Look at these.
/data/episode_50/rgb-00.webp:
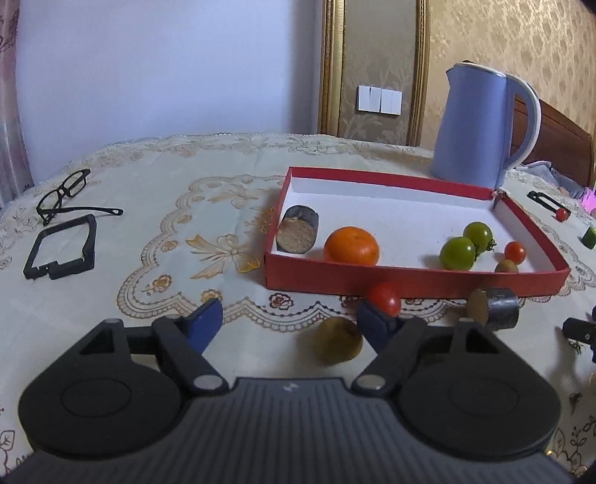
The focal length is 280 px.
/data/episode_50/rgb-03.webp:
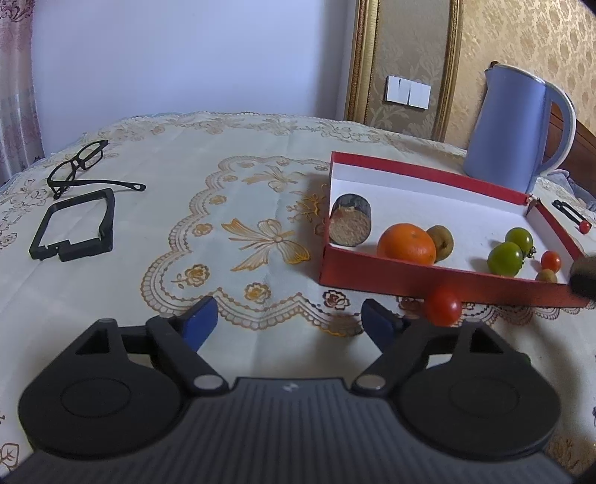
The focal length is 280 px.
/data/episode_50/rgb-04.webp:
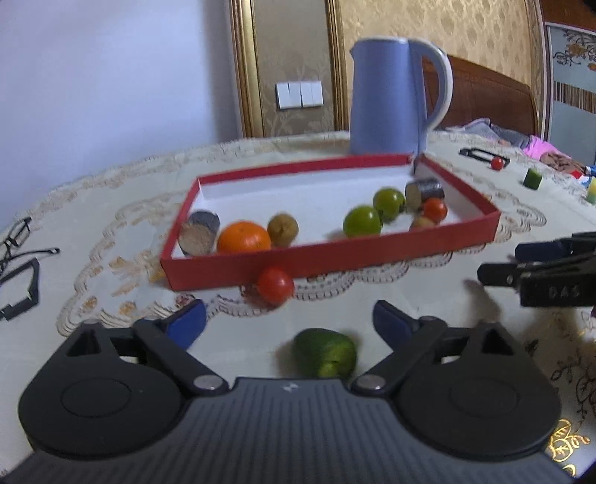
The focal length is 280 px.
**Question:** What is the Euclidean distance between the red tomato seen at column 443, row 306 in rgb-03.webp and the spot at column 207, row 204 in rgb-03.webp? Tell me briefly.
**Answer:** Estimated: 22.0 cm.

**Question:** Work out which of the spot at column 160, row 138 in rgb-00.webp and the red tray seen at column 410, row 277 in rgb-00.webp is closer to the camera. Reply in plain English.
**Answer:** The red tray seen at column 410, row 277 in rgb-00.webp, I think.

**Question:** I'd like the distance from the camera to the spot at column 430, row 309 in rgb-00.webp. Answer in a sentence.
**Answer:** The spot at column 430, row 309 in rgb-00.webp sits about 19.1 cm away.

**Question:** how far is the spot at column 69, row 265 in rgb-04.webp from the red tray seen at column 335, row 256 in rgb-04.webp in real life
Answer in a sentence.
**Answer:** That's roughly 30.0 cm.

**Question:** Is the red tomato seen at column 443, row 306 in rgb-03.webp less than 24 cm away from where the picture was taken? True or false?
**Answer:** True.

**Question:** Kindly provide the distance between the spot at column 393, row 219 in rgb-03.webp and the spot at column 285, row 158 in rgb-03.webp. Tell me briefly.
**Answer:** Straight line: 18.4 cm.

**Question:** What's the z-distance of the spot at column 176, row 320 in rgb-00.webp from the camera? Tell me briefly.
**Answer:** Maybe 10.5 cm.

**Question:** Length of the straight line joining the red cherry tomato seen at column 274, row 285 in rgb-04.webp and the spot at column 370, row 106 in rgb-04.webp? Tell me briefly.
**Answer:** Looks like 38.8 cm.

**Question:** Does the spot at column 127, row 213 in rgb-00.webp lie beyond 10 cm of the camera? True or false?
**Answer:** True.

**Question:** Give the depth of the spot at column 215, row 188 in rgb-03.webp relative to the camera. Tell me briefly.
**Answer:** 28.9 cm from the camera.

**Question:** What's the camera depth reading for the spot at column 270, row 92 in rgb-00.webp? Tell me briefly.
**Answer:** Around 86.8 cm.

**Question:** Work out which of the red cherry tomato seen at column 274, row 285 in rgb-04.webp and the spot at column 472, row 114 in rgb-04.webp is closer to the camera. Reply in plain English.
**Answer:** The red cherry tomato seen at column 274, row 285 in rgb-04.webp, it seems.

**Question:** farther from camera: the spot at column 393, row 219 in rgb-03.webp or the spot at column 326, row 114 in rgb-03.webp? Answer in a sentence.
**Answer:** The spot at column 326, row 114 in rgb-03.webp is the farther one.

